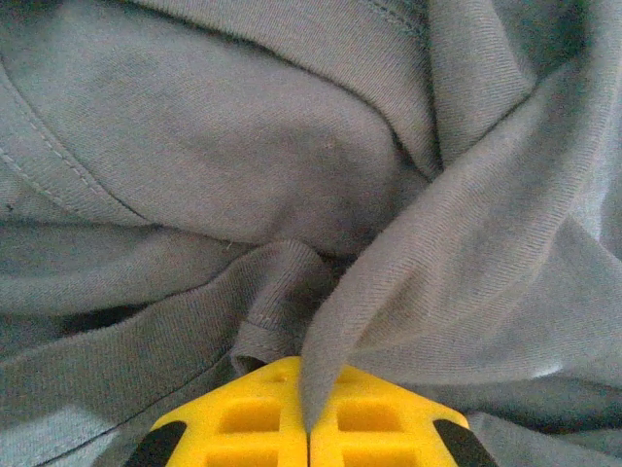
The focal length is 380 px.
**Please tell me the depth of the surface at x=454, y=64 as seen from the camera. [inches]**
3.5

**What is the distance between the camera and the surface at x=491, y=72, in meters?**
0.087

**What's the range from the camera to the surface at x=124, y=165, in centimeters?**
7.8

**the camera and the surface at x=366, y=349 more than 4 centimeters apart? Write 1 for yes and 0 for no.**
1

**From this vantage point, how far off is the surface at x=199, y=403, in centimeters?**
6.8

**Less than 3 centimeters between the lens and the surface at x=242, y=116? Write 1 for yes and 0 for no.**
0

